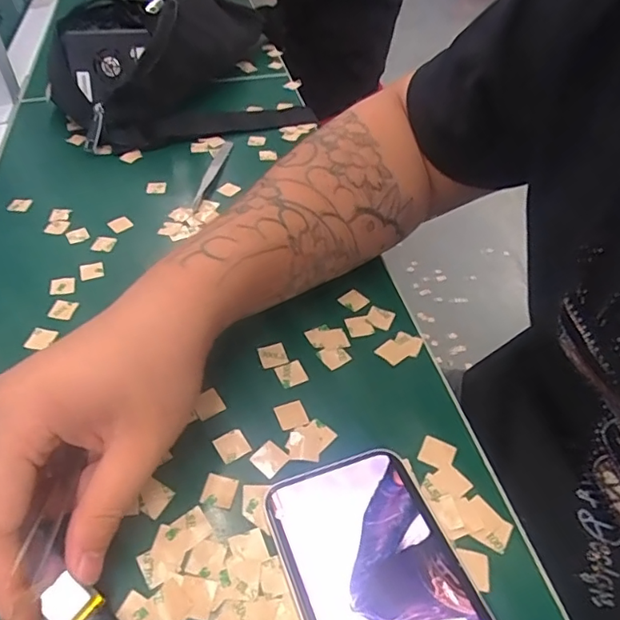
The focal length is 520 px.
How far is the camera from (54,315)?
0.322 meters

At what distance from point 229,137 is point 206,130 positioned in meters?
0.024

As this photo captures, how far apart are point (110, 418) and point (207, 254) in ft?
0.303

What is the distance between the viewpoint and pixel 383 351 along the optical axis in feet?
1.029

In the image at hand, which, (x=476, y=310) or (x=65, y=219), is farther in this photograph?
(x=476, y=310)

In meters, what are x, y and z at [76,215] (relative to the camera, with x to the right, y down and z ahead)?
(-0.189, -0.076, 0.400)

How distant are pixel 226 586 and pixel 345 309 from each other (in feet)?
0.574

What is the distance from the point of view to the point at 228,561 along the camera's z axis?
0.225 meters

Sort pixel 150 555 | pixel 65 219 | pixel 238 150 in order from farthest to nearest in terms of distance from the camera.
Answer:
pixel 238 150
pixel 65 219
pixel 150 555

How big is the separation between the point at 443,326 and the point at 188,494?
3.879ft

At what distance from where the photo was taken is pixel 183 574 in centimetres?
22.1

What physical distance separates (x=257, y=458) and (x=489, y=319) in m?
1.203

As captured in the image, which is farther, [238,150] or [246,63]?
[246,63]

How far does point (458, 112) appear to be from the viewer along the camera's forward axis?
0.975 feet

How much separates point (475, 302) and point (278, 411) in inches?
47.25

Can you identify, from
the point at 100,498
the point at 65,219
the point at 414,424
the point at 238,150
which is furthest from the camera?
the point at 238,150

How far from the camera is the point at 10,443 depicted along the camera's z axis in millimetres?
172

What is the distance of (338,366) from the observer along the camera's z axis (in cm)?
30.4

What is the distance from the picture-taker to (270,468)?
0.256m

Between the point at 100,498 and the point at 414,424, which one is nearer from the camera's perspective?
the point at 100,498

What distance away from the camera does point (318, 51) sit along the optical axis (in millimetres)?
1067

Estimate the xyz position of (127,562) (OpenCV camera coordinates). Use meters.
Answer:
(-0.080, 0.110, 0.223)

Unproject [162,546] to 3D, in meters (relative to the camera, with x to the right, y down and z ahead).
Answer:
(-0.066, 0.105, 0.228)
